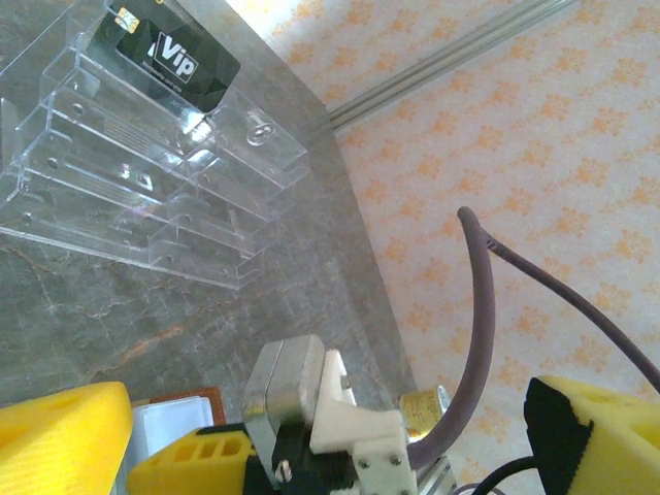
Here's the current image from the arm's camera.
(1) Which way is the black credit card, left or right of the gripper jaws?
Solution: The answer is left.
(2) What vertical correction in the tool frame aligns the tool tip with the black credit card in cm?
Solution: The black credit card is 8 cm up.
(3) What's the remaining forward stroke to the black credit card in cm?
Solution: 18 cm from the fingertips.
